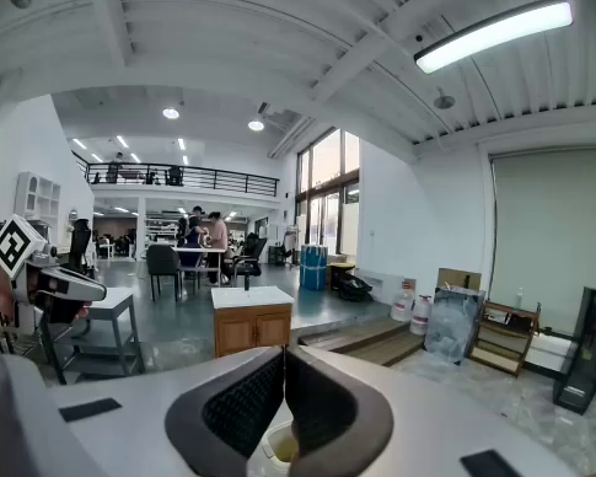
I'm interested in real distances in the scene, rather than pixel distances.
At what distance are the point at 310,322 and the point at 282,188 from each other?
6.392m

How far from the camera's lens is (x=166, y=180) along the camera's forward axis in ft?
20.139

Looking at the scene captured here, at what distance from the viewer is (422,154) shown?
2.623 meters

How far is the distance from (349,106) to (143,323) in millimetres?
3374

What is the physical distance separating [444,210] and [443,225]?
214 millimetres

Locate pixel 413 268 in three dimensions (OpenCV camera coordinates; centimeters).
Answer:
(180.9, 43.5, 265.2)

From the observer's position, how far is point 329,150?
17.925 feet

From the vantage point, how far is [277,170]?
7.899m

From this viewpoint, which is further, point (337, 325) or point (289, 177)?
point (289, 177)

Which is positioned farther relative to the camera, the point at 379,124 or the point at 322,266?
the point at 322,266

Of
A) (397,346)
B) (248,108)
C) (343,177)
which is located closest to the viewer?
(397,346)

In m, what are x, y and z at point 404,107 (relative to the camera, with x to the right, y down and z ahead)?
(1.289, -1.598, 1.888)

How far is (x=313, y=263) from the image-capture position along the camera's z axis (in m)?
3.610

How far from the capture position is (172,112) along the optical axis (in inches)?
192.58

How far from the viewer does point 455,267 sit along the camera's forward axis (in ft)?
6.920

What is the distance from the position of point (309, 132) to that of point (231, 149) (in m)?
3.329

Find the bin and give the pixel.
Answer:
(277, 453)

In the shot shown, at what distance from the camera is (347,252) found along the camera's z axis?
14.808 ft
